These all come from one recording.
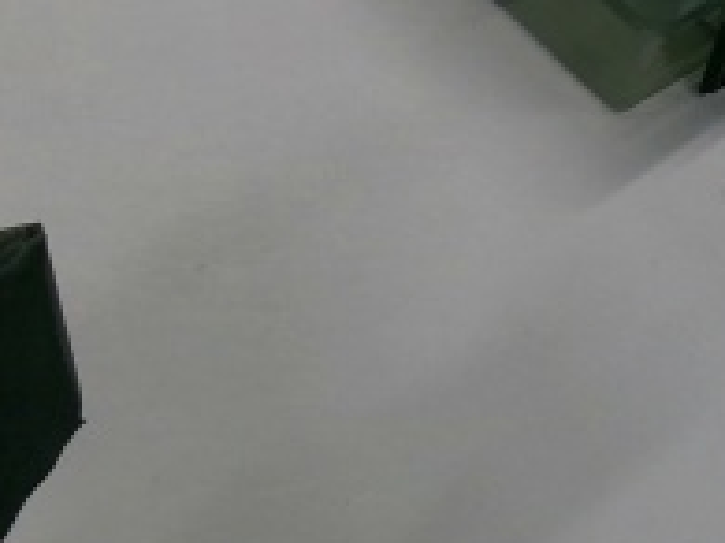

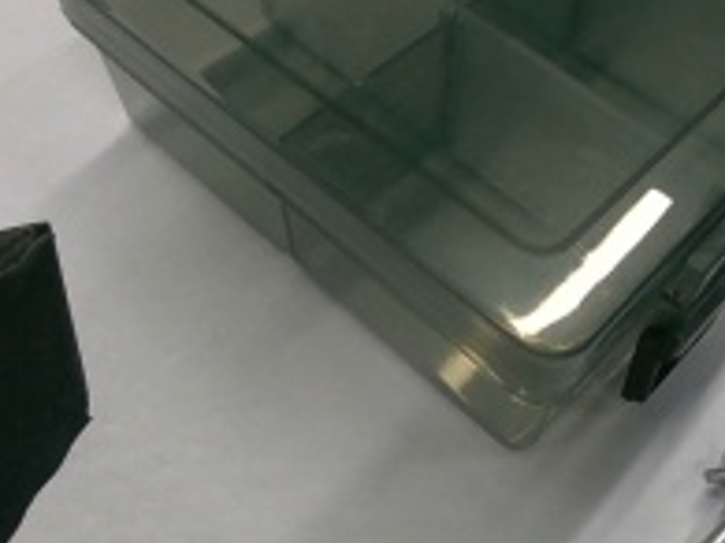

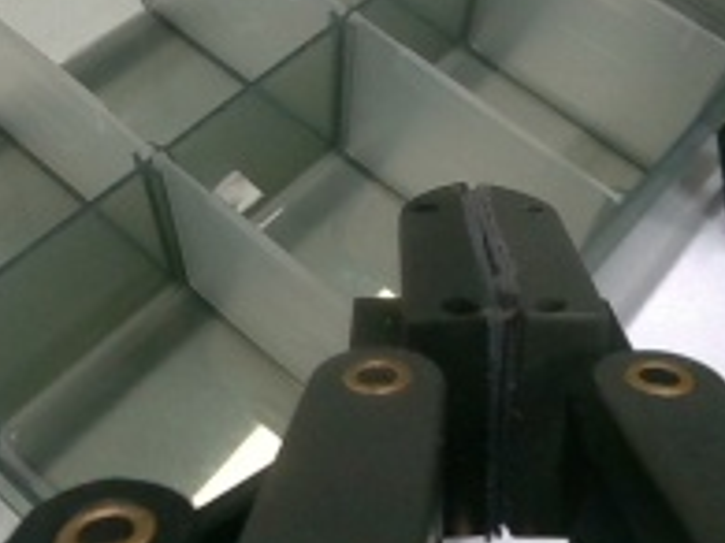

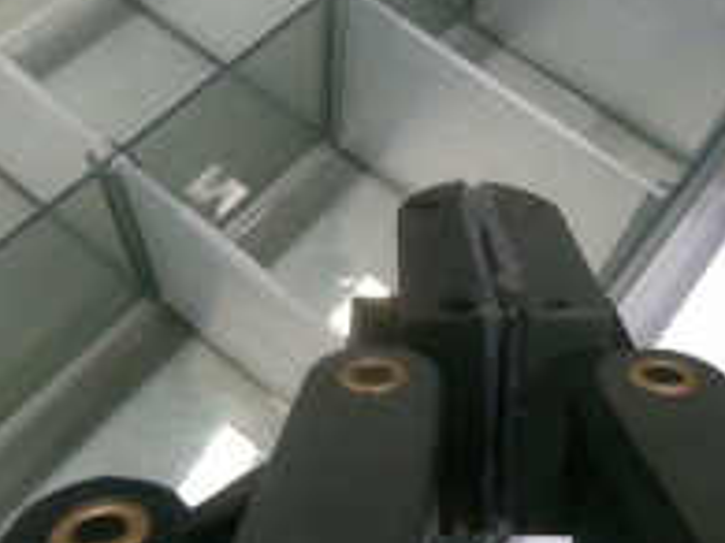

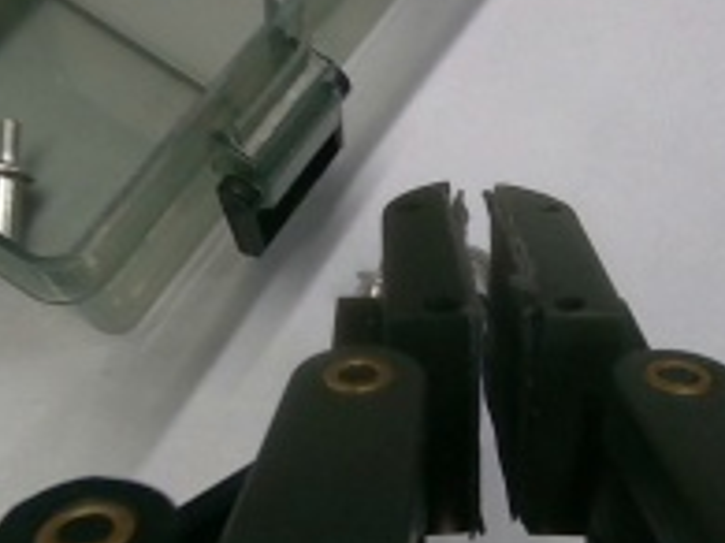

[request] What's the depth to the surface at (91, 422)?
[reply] 13.4 centimetres
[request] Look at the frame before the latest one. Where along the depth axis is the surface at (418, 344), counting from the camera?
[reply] 7.9 centimetres
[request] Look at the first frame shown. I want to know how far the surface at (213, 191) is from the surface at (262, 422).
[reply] 6.5 centimetres
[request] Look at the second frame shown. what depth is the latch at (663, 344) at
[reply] 13.8 centimetres
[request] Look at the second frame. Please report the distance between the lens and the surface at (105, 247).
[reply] 18.5 centimetres
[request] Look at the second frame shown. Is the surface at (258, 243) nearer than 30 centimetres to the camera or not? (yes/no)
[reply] yes
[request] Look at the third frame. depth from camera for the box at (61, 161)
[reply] 17.5 centimetres
